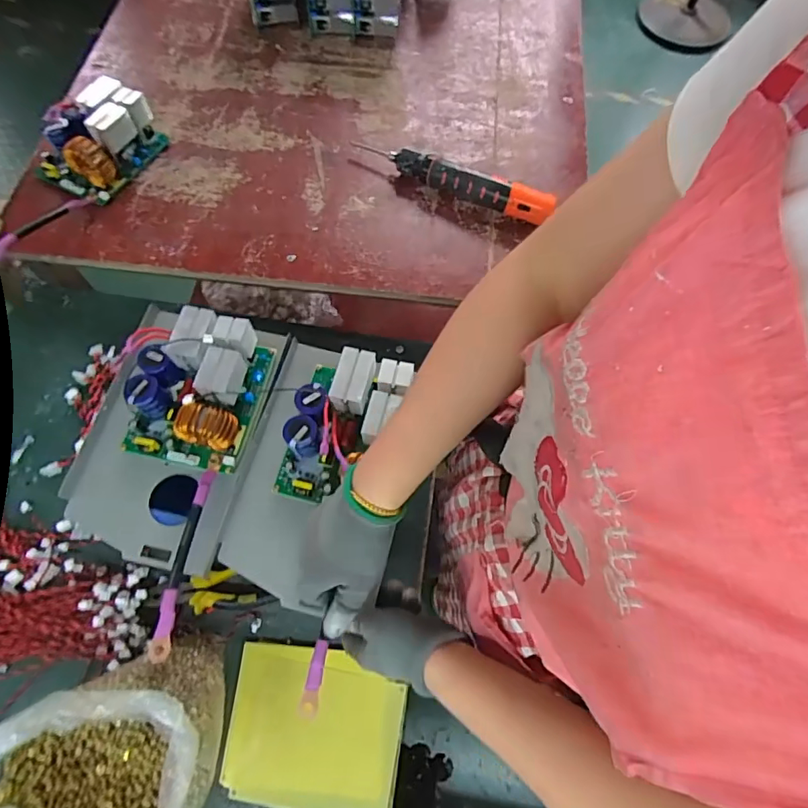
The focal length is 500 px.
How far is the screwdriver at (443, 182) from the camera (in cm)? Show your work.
Edge pixels: (352, 144), (554, 210)
Physical span across the line of sight ≈ 29.6 cm
Span in the image = sqrt((554 - 352)^2 + (210 - 144)^2) = 213 px
Distance from the camera = focal length * physical span / span in the image = 500 * 29.6 / 213 = 69.5 cm
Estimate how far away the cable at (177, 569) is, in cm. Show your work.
Edge pixels: (206, 470), (155, 664)
Physical span across the line of sight ≈ 19.2 cm
Span in the image = sqrt((206 - 155)^2 + (664 - 470)^2) = 201 px
Distance from the camera = focal length * physical span / span in the image = 500 * 19.2 / 201 = 47.8 cm
